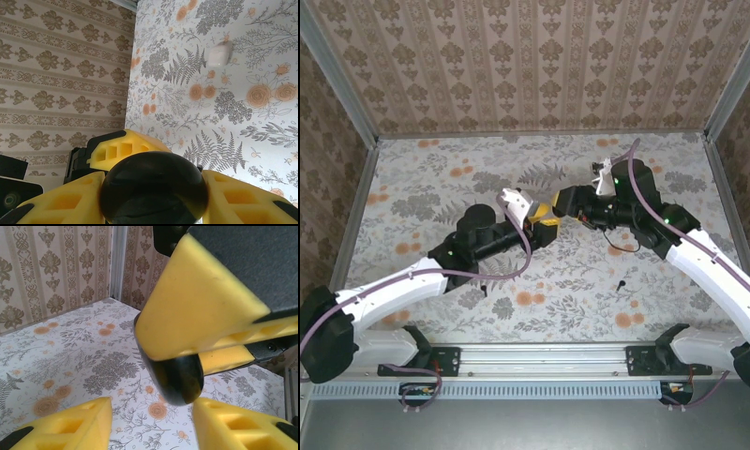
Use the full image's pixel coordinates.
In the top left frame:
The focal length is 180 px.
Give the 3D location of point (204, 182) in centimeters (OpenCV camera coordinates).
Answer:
(2.4, 3.1, 7.9)

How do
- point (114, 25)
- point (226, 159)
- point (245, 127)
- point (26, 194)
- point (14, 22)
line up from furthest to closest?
point (114, 25) → point (14, 22) → point (226, 159) → point (245, 127) → point (26, 194)

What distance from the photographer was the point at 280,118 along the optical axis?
0.29 metres

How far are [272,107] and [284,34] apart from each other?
122mm

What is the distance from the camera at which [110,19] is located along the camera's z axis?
754 mm

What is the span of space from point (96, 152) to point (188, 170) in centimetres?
9.1

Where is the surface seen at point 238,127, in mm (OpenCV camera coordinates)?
(168, 29, 346)

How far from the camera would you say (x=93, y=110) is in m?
0.74

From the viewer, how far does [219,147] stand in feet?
1.23

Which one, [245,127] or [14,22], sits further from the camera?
[14,22]

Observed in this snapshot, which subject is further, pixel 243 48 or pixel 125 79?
pixel 125 79

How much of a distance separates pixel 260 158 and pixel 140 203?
30.8 centimetres

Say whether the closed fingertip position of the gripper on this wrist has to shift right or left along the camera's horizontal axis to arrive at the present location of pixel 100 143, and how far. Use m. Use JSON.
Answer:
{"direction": "left", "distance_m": 0.042}

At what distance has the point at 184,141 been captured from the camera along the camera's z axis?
0.46m

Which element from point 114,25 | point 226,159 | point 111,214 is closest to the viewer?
point 111,214

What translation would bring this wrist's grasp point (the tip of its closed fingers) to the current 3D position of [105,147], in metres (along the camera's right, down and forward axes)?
(-0.037, -0.008, 0.051)

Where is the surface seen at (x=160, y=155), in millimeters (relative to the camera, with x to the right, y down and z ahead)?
(5, 19, 79)

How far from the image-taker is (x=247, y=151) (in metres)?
0.33

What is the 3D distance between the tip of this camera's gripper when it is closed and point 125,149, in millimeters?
47

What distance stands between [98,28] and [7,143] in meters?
0.53

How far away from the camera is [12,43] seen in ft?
1.89

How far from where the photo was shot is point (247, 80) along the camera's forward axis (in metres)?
0.34

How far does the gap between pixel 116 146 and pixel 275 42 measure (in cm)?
32.4

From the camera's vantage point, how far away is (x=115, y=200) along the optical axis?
7.3 cm

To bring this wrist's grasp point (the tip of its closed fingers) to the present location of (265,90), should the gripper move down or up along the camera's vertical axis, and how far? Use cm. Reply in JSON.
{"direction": "up", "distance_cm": 7.2}

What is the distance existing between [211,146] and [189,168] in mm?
337

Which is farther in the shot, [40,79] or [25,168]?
[40,79]
